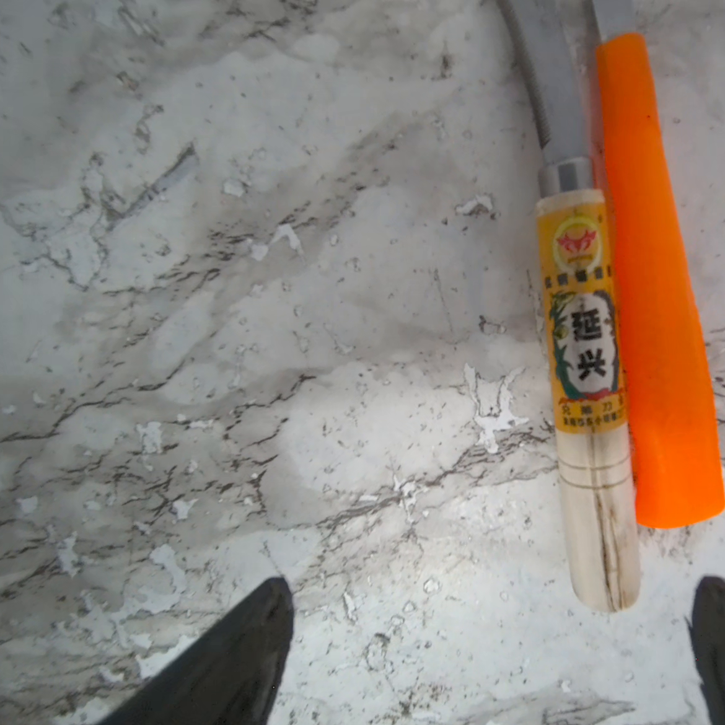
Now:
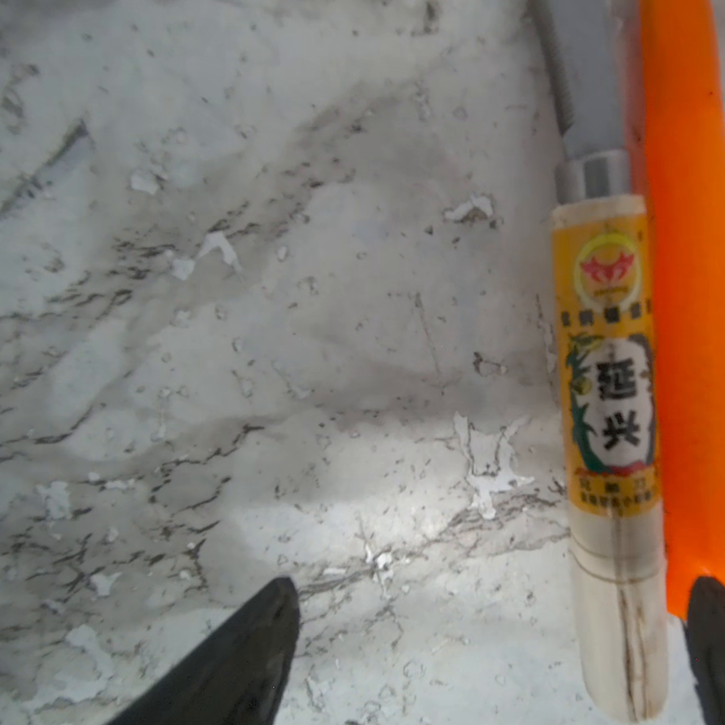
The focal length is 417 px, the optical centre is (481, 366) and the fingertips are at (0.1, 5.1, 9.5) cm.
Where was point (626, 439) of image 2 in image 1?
[595, 371]
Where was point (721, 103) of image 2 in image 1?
[658, 123]
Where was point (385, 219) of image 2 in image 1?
[411, 213]
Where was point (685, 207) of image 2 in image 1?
[635, 199]
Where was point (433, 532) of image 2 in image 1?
[448, 465]
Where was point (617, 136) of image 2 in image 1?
[583, 148]
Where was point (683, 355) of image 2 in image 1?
[638, 309]
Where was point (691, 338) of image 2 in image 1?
[644, 296]
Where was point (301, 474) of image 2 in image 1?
[343, 416]
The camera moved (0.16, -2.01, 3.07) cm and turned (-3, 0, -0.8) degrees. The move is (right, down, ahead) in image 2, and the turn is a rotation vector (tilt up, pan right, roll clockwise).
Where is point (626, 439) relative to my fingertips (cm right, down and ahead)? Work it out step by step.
Same point in image 1: (595, 371)
Lens distortion: small
With the camera's turn undone = (595, 371) rotated by (3, 0, 0.8) degrees = (595, 351)
Disparity in y = 351 - 439 = -88 px
Pixels from centre = 351 - 366 = -15 px
Depth = (focal length * move down - pixels from centre * move ahead) / disparity = (417 * (-2.01) - (-15) * 3.07) / (-88) = (-838.17 - (-46.05)) / (-88) = -792.12 / (-88) = 9.0 cm
Right of the camera = (x - centre x) * depth / focal length = (626 - 481) * 9.0 / 417 = 3.1 cm
Down from the camera = (y - centre y) * depth / focal length = (439 - 366) * 9.0 / 417 = 1.6 cm
From the fingertips = (right, down, depth) - fingertips = (3.1, 1.6, 9.0) - (0.1, 5.1, 9.5) = (3.0, -3.5, -0.5) cm
Between the fingers? no
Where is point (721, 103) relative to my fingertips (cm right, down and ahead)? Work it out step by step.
Same point in image 1: (658, 123)
Lens distortion: small
With the camera's turn undone = (658, 123) rotated by (3, 0, 0.8) degrees = (667, 95)
Disparity in x = 667 - 721 = -54 px
Pixels from centre = 667 - 481 = 186 px
Depth = (focal length * move right - pixels from centre * move ahead) / disparity = (417 * 0.16 - 186 * 3.07) / (-54) = (66.72 - 571.02) / (-54) = -504.3 / (-54) = 9.3 cm
Right of the camera ≈ 5.4 cm
Down from the camera ≈ -5.5 cm
From the fingertips = (right, down, depth) - fingertips = (5.4, -5.5, 9.3) - (0.1, 5.1, 9.5) = (5.3, -10.6, -0.2) cm
Between the fingers? no
